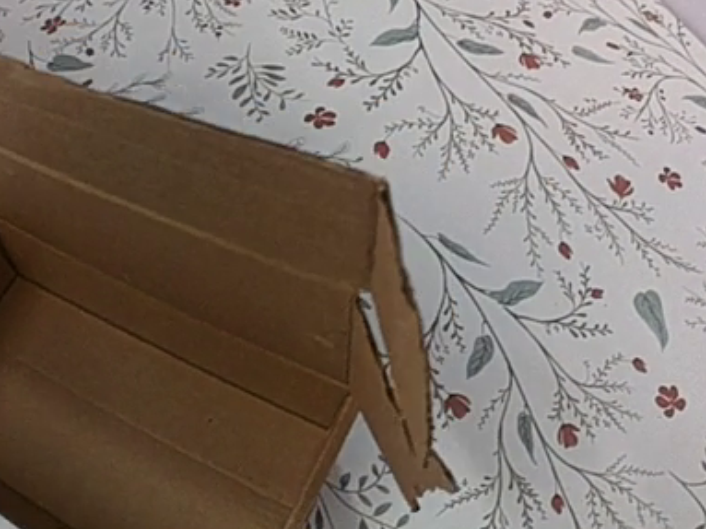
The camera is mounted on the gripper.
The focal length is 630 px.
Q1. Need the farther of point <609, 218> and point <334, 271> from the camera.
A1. point <609, 218>

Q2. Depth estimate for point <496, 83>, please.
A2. 37.4 cm

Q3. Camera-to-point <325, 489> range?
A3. 24.3 cm

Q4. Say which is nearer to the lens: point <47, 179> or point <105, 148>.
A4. point <105, 148>

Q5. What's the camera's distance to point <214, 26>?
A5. 38.2 cm

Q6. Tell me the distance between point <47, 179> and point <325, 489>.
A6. 16.0 cm

